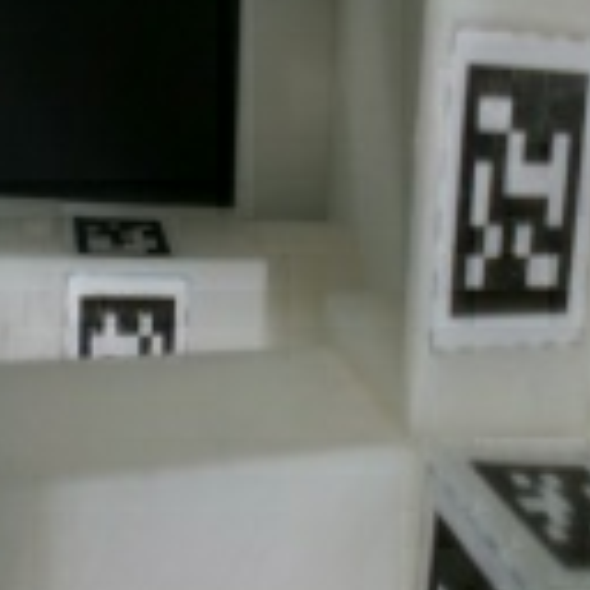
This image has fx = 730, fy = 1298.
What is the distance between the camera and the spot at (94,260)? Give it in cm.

15.9 cm.

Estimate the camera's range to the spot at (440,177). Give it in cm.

9.9 cm.

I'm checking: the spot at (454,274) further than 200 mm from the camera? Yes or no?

No.

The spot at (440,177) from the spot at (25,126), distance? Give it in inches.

5.5 in.

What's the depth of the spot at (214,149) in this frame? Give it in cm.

20.1 cm.

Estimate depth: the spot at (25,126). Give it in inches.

7.9 in.

